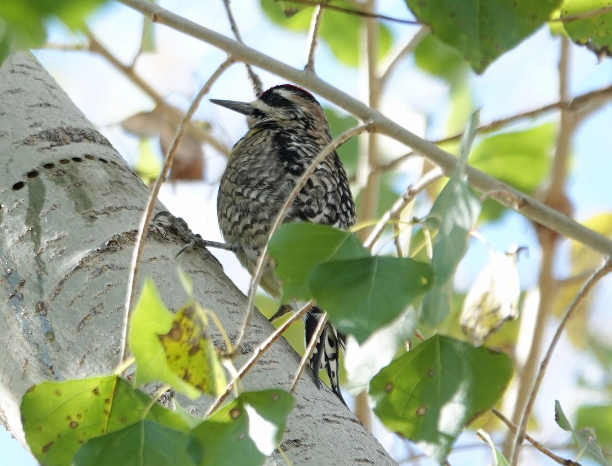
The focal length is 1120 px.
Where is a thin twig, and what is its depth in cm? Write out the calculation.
Pixel: (151, 206)
Edges: (119, 363), (229, 57)
Size in the image = √((229 - 119)² + (363 - 57)²) = 325 px
Physical size ≈ 17.5 cm
Depth = focal length · physical size / size in the image = 1120 · 17.5 / 325 = 60.3 cm
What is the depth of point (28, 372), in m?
0.651
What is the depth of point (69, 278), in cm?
66.5
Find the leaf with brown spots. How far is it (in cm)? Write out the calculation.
Pixel: (152, 345)
Edges: (144, 284), (177, 391)
Size in the image = √((177 - 144)² + (391 - 284)²) = 112 px
Physical size ≈ 5.4 cm
Depth = focal length · physical size / size in the image = 1120 · 5.4 / 112 = 54.0 cm
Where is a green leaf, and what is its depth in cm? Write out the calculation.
Pixel: (450, 230)
Edges: (432, 326), (476, 111)
Size in the image = √((476 - 432)² + (326 - 111)²) = 219 px
Physical size ≈ 10.4 cm
Depth = focal length · physical size / size in the image = 1120 · 10.4 / 219 = 53.2 cm
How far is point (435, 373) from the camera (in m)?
0.568
